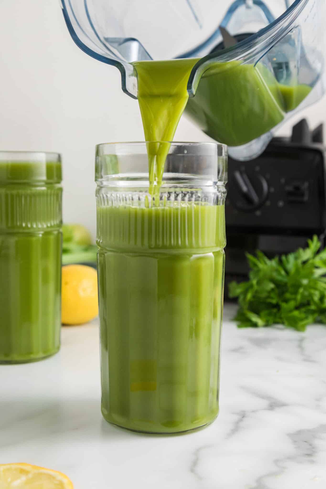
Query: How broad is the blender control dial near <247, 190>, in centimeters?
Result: 4.0 centimeters
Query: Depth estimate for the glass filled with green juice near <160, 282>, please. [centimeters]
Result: 48.3 centimeters
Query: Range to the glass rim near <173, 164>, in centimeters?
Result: 48.0 centimeters
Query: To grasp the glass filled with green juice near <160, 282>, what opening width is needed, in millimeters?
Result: 70 millimeters
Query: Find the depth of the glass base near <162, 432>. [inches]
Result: 19.4 inches
